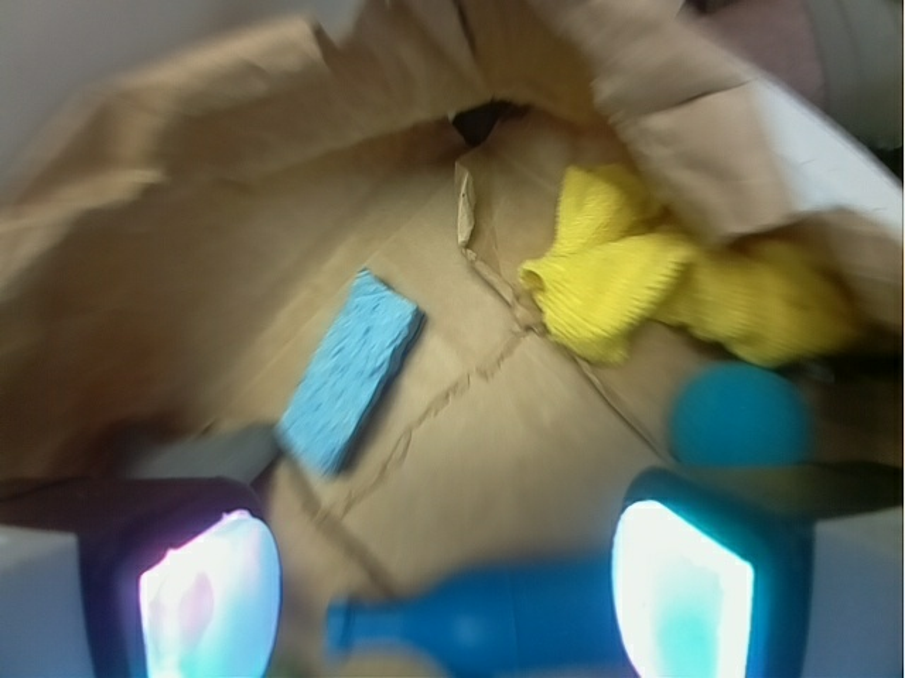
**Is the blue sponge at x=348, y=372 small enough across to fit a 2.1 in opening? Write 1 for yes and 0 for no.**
1

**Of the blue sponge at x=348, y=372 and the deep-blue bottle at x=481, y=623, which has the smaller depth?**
the deep-blue bottle

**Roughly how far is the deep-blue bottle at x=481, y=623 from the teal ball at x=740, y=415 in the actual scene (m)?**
~0.10 m

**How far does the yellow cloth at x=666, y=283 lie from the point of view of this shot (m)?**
~0.14 m

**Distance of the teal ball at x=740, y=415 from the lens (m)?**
~0.13 m

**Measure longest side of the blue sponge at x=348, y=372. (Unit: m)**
~0.07 m

